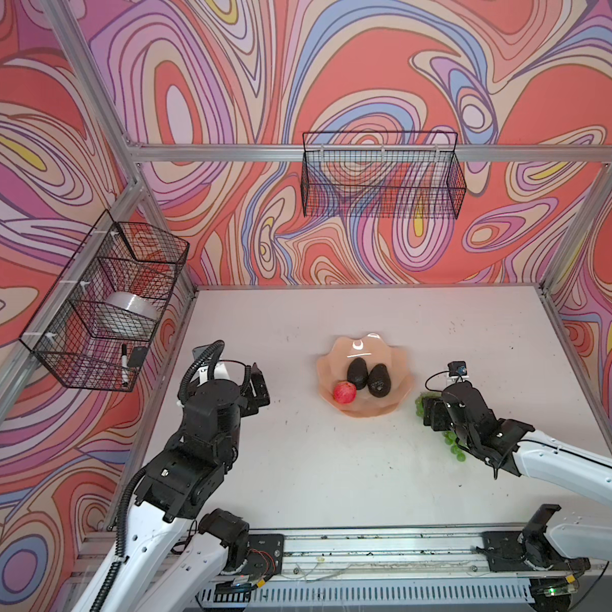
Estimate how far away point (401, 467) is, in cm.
86.7
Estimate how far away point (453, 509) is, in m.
0.798
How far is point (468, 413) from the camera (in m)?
0.658
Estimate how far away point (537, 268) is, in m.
1.251
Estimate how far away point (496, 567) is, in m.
0.734
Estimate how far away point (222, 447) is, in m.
0.526
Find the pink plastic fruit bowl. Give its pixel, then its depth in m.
(367, 375), 0.975 m
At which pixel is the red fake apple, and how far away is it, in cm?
(344, 392), 91.7 cm
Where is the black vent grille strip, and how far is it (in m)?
(484, 592), 0.712 m
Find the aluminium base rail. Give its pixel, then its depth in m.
(437, 559), 0.750 m
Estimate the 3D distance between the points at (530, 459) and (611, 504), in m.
0.111
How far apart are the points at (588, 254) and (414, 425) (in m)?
0.709
